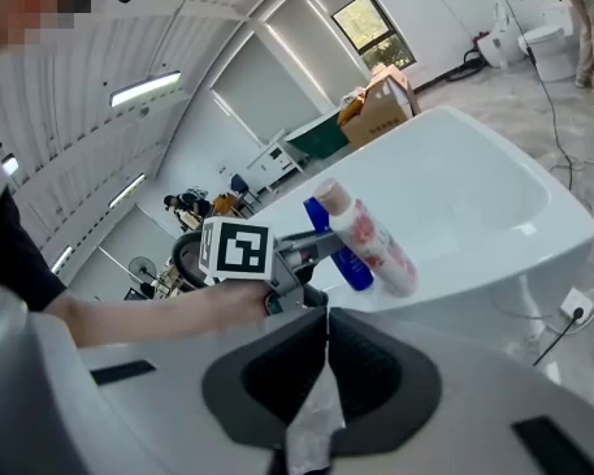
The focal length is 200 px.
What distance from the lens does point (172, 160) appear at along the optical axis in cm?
465.9

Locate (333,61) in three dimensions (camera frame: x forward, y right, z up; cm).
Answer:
(239.6, 48.0, 283.0)

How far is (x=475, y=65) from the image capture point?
1.407 meters

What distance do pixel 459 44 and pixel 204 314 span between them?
12.648 ft

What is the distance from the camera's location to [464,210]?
1.774ft

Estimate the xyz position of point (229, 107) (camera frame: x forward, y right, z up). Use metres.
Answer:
(3.474, -1.481, 2.583)

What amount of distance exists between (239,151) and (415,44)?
3.888 meters

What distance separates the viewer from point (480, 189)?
0.401m

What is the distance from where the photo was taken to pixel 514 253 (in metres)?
0.169

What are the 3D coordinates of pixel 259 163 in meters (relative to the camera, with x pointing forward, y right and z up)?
(3.700, -0.773, 1.432)

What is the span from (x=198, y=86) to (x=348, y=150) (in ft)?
10.455

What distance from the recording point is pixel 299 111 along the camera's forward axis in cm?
318.3

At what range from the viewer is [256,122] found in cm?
359.3

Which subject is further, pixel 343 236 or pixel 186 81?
pixel 186 81

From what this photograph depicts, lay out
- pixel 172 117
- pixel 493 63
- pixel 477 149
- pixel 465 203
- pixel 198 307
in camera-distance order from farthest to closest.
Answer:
pixel 172 117
pixel 493 63
pixel 465 203
pixel 477 149
pixel 198 307

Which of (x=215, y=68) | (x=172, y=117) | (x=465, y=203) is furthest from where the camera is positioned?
(x=172, y=117)

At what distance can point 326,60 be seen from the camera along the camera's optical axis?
2414 millimetres

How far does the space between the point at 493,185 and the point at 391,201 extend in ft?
1.634

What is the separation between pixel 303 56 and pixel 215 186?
145.22 inches

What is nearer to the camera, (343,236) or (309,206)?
(343,236)

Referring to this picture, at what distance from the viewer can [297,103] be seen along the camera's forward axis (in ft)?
10.135

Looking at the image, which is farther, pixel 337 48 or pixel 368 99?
pixel 337 48

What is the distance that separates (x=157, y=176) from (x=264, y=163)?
3927 millimetres
